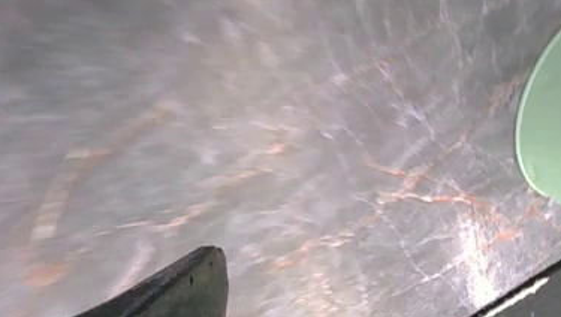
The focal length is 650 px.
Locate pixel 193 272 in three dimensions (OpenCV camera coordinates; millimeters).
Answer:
(-16, 22, 129)

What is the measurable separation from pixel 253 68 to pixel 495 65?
0.354ft

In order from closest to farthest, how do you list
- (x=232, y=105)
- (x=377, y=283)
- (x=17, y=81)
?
(x=17, y=81)
(x=232, y=105)
(x=377, y=283)

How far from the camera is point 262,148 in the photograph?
23.9 centimetres

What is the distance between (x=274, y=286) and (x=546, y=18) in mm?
162

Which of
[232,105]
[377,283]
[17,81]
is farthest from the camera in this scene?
[377,283]

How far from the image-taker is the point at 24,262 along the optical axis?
223 mm

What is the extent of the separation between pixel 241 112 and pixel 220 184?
0.028 m

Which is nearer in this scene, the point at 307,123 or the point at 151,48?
the point at 151,48

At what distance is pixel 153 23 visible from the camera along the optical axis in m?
0.207

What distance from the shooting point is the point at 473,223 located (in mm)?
300

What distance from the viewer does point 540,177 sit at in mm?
284

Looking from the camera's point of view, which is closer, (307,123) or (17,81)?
(17,81)

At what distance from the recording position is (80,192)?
0.221m

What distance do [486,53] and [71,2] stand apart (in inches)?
6.19

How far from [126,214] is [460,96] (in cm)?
13.8

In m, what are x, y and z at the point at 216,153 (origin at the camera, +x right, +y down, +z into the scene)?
(-0.021, -0.002, 0.233)

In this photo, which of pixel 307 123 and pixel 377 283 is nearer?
pixel 307 123

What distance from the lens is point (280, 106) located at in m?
0.235

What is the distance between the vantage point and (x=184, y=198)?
0.236 meters

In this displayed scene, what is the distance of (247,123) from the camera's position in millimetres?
233

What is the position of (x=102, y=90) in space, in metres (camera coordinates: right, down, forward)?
(-0.052, -0.020, 0.210)

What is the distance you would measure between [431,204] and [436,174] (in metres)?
0.015
